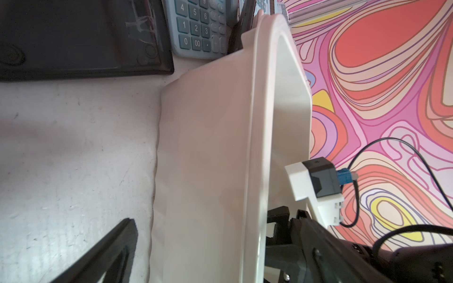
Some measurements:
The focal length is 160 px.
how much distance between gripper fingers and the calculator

0.236 meters

